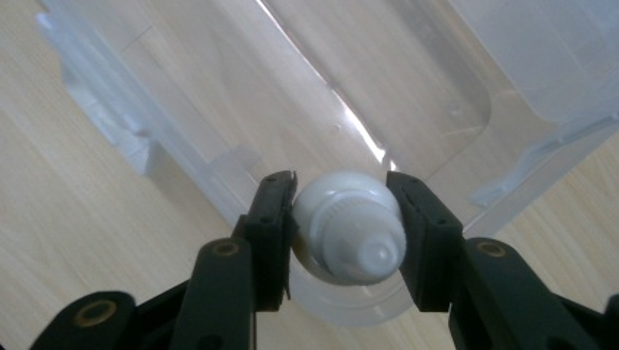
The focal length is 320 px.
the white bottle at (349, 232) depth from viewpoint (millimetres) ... 72
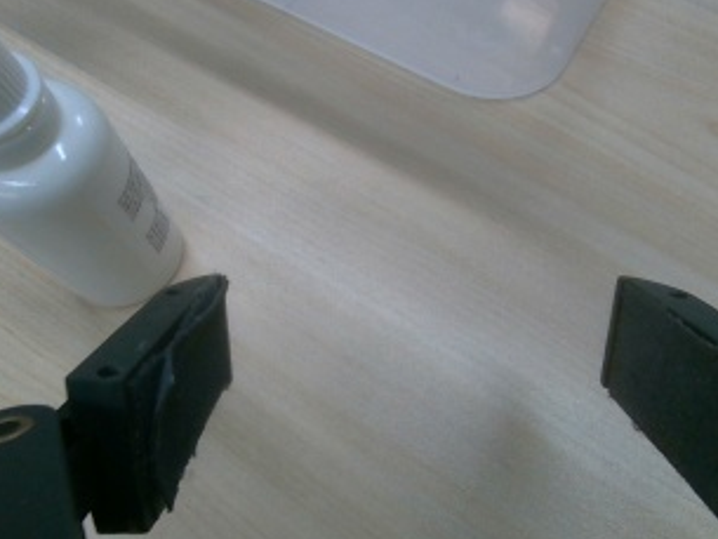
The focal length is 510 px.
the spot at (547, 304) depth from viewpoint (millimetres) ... 134
